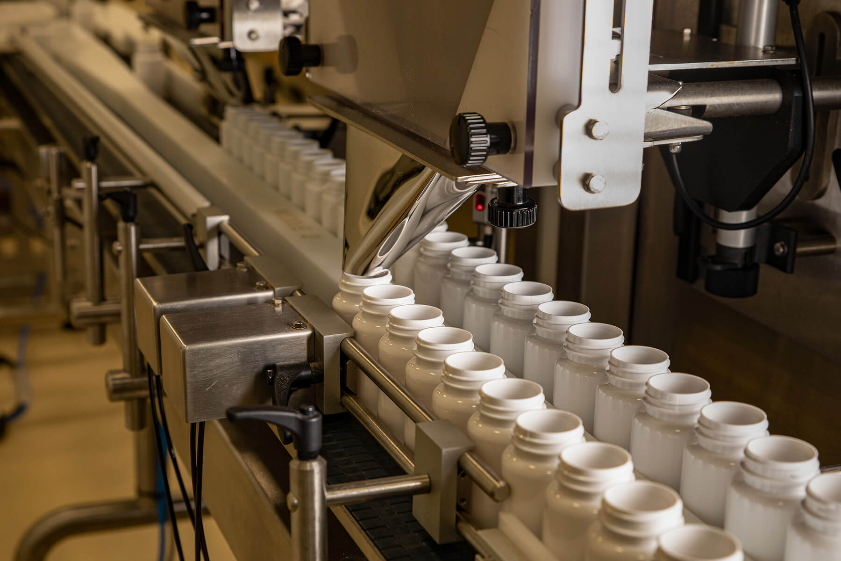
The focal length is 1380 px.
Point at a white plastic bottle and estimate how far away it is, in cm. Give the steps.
Pixel: (498, 433)
Opposite edges: (474, 524), (511, 377)
Apparent span = √((511 − 474)² + (524 − 377)²) = 152 px
Real span ≈ 9.7 cm
Depth = focal length × real span ÷ apparent span = 1380 × 9.7 ÷ 152 = 88.1 cm
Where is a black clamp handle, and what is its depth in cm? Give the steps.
Pixel: (288, 422)
Opposite edges: (231, 407), (320, 436)
Apparent span = √((320 − 231)² + (436 − 407)²) = 94 px
Real span ≈ 5.7 cm
Depth = focal length × real span ÷ apparent span = 1380 × 5.7 ÷ 94 = 83.7 cm
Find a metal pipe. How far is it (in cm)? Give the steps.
Pixel: (92, 247)
Opposite edges: (90, 161), (96, 343)
Apparent span = √((96 − 90)² + (343 − 161)²) = 182 px
Real span ≈ 18.3 cm
Depth = focal length × real span ÷ apparent span = 1380 × 18.3 ÷ 182 = 138.8 cm
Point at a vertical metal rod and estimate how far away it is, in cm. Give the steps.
Pixel: (129, 318)
Opposite edges: (125, 222), (135, 429)
Apparent span = √((135 − 125)² + (429 − 222)²) = 207 px
Real span ≈ 19.5 cm
Depth = focal length × real span ÷ apparent span = 1380 × 19.5 ÷ 207 = 130.0 cm
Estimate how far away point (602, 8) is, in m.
0.80
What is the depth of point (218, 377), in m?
1.02
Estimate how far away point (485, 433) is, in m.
0.88
